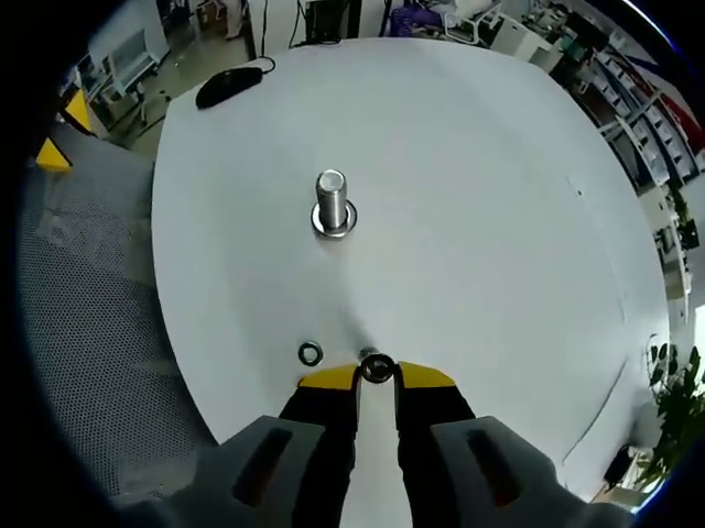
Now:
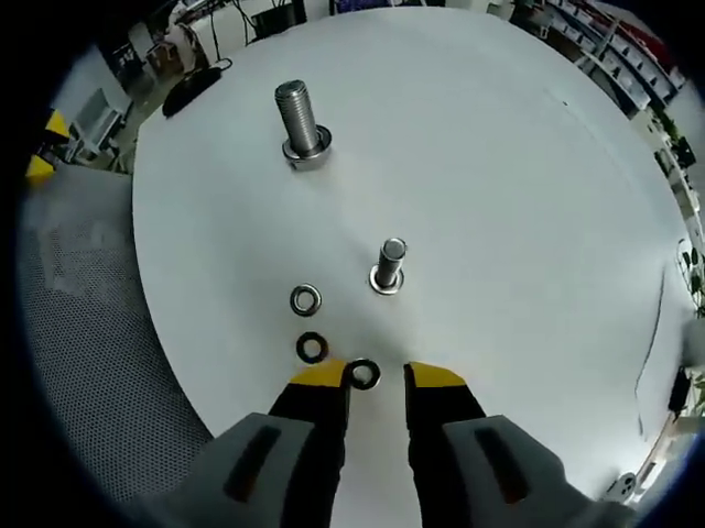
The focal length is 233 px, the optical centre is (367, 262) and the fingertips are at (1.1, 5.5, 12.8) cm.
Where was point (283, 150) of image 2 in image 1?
[311, 215]
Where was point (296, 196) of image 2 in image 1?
[315, 262]
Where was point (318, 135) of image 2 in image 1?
[346, 214]
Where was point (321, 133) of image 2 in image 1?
[349, 212]
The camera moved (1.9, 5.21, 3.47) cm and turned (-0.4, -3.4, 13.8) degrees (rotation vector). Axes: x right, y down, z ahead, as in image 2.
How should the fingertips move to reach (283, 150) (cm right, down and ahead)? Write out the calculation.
Match in image 1: (311, 215)
Lens distortion: too large to triangulate
Depth by eye ≈ 14.7 cm
Right of the camera ≈ -6.1 cm
Down from the camera ≈ -8.2 cm
Offset = (right, down, depth) - fingertips = (-6.1, -8.2, 14.7) - (1.1, 5.5, 12.8) = (-7.2, -13.7, 1.9) cm
Would closing now pinch that exact spot? no
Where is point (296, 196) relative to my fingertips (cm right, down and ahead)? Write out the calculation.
Match in image 1: (315, 262)
Lens distortion: small
Corrected for the turn = (315, 262) rotated by (0.4, 3.4, -13.8) degrees = (331, 271)
Parallax in y = 271 - 196 = 75 px
Pixels from centre = 271 - 262 = 9 px
Depth = (focal length · move down - pixels from centre · move ahead) / parallax = (233 · 5.21 - 9 · 3.47) / 75 = (1213.93 - 31.23) / 75 = 1182.7 / 75 = 15.8 cm
Right of the camera ≈ -5.1 cm
Down from the camera ≈ -4.8 cm
Offset = (right, down, depth) - fingertips = (-5.1, -4.8, 15.8) - (1.1, 5.5, 12.8) = (-6.2, -10.3, 3.0) cm
Would closing now pinch that exact spot? no
